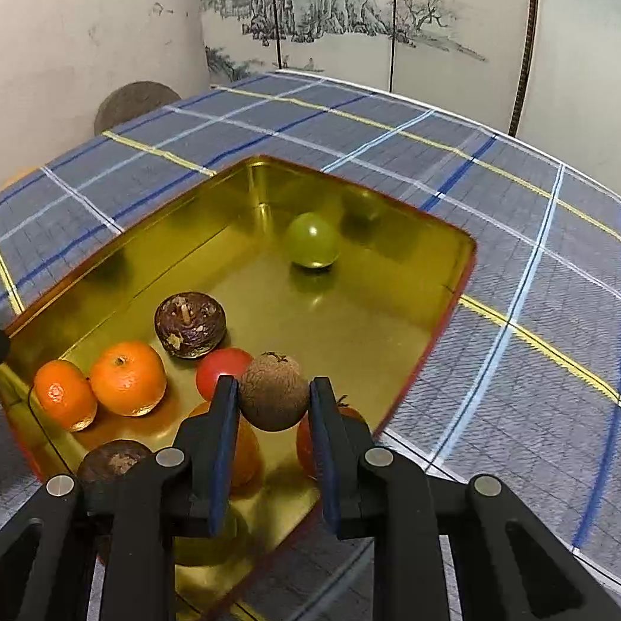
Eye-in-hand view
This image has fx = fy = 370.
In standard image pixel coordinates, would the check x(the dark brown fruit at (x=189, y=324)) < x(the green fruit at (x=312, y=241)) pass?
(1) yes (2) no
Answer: (1) yes
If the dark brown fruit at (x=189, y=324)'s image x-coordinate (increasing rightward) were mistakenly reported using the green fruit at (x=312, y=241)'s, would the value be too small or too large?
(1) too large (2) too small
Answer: (1) too large
